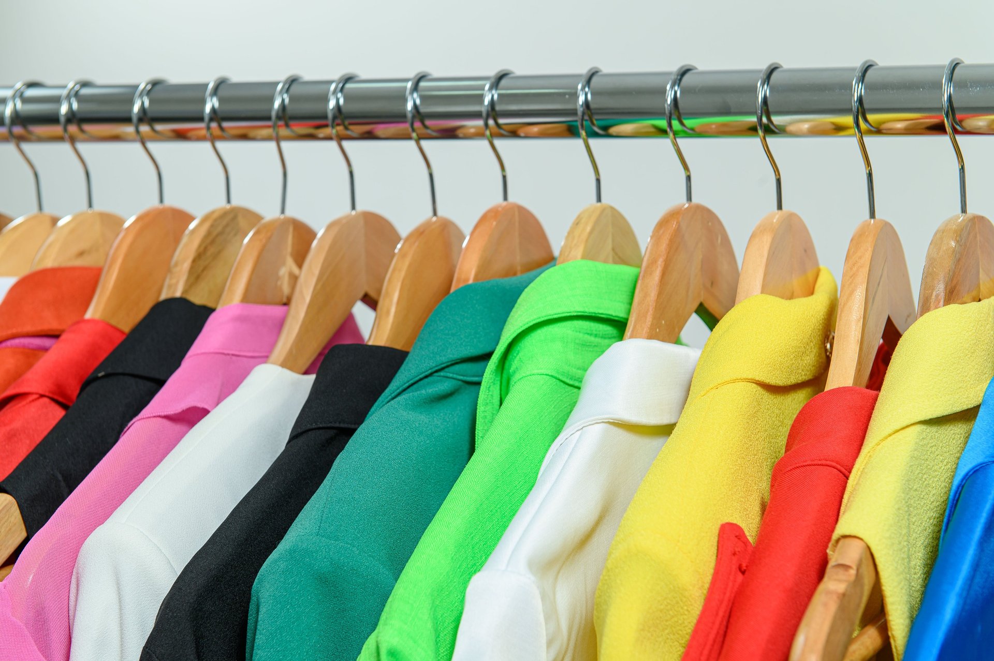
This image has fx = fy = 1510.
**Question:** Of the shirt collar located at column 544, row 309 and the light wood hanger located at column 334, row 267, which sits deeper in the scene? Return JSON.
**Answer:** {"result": "light wood hanger"}

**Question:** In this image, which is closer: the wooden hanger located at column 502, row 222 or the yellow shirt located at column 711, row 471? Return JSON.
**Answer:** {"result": "yellow shirt"}

